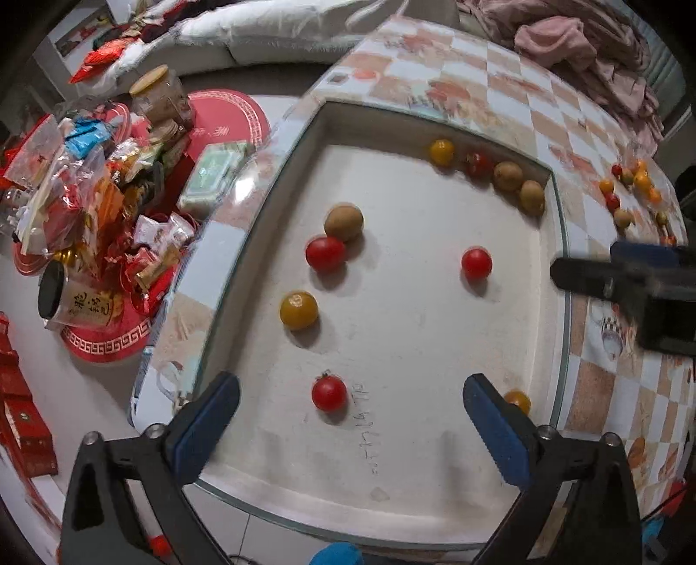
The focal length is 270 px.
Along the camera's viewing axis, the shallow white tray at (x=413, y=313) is 16.3 centimeters out.
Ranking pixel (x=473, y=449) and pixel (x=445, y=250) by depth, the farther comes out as pixel (x=445, y=250).
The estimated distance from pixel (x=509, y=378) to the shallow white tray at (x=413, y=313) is 8.2 centimeters.
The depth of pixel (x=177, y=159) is 36.1 centimeters.
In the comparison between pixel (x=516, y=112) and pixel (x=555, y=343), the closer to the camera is pixel (x=555, y=343).
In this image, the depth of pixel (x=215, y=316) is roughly 13.2 centimeters.
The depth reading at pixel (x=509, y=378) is 15.2 centimeters.
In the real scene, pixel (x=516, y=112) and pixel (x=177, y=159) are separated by 53.8 centimeters, point to point.
